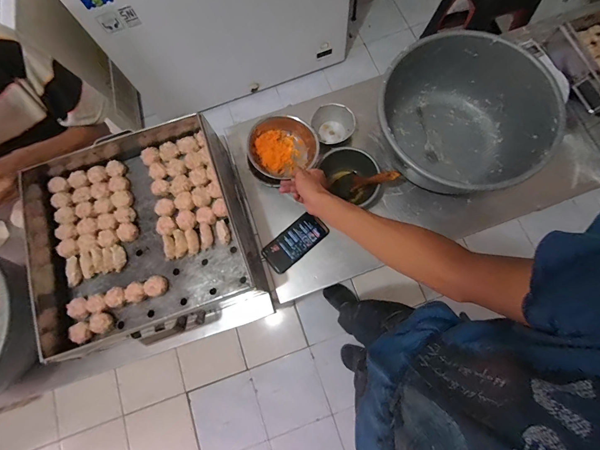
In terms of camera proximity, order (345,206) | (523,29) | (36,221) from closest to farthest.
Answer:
(345,206) < (36,221) < (523,29)

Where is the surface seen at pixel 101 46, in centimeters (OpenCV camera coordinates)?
(-80.9, -73.2, 123.9)

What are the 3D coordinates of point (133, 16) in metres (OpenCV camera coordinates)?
(-0.631, -0.791, 1.145)

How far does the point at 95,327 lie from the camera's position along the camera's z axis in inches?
24.01

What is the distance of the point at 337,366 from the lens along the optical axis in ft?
4.679

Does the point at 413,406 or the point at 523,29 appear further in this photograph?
the point at 523,29

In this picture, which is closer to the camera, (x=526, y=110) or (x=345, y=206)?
(x=345, y=206)

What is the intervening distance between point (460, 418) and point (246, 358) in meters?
1.339

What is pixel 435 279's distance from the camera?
440 mm

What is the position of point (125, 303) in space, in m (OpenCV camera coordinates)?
(-0.361, 0.163, 0.638)

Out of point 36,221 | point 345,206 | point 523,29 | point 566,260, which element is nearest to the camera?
point 566,260

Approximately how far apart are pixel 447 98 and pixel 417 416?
2.468 feet

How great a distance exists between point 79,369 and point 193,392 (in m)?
0.879

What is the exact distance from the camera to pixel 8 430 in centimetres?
144.3

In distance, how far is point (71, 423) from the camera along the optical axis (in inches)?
56.82

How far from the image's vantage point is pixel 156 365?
1465 mm

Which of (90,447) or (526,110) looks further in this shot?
(90,447)

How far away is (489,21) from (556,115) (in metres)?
1.309

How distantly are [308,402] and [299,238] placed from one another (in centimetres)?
103.7

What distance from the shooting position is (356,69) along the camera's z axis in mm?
1699

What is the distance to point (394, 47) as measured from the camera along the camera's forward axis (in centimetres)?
179.3

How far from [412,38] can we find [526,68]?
1364 millimetres

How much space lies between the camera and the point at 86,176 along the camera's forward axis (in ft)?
2.307
